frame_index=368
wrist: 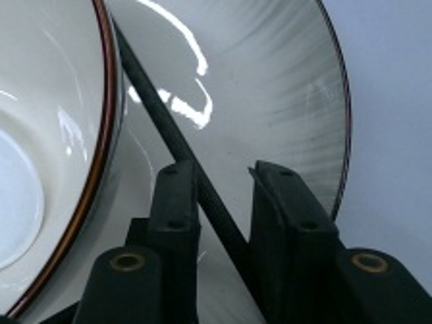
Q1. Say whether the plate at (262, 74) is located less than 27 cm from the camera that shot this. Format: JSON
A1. {"answer": true}

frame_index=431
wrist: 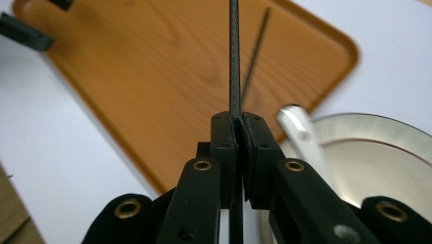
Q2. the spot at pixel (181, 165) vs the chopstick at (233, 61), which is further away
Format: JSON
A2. {"answer": "spot at pixel (181, 165)"}

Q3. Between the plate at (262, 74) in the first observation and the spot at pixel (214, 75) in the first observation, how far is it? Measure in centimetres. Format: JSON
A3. {"answer_cm": 1.7}

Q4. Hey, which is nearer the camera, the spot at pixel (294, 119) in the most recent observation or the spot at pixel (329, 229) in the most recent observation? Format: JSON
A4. {"answer": "spot at pixel (329, 229) in the most recent observation"}

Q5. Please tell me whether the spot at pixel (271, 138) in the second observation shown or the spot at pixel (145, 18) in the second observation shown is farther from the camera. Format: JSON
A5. {"answer": "spot at pixel (145, 18) in the second observation shown"}

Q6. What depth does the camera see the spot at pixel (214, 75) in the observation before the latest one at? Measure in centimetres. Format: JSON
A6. {"answer_cm": 14.9}

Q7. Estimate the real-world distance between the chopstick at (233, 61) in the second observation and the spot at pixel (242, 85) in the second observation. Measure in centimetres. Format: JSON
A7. {"answer_cm": 14.1}

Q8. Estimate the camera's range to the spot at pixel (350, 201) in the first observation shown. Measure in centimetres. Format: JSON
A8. {"answer_cm": 14.9}

